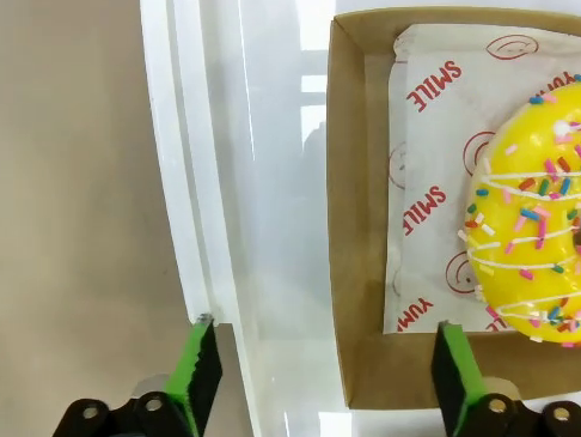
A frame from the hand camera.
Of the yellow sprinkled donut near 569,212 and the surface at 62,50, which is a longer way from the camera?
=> The surface at 62,50.
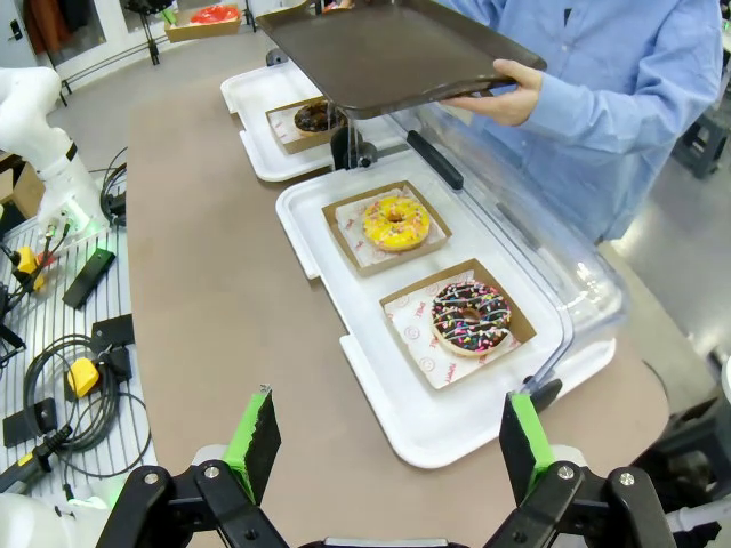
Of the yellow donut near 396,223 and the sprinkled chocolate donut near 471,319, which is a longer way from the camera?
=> The yellow donut.
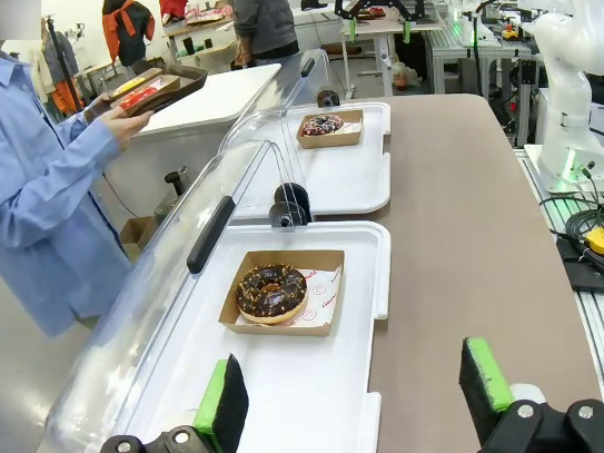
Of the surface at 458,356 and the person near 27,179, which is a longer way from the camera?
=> The person near 27,179.
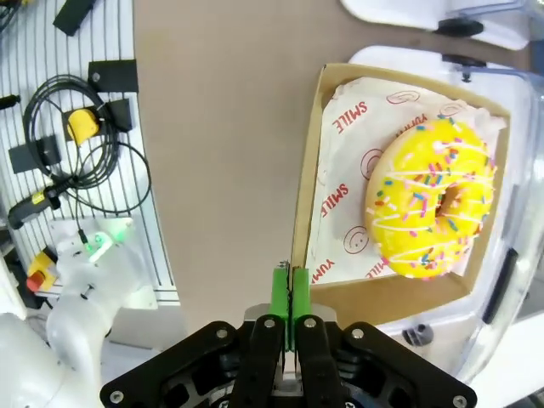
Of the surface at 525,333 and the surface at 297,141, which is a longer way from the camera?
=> The surface at 525,333.
